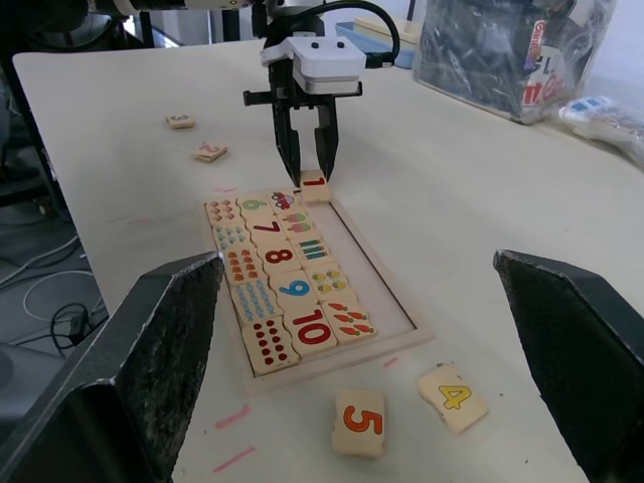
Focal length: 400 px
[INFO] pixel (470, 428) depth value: 21.6 cm
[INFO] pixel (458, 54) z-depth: 60.4 cm
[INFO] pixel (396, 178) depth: 41.8 cm
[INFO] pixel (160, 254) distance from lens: 30.6 cm
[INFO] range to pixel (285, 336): 25.1 cm
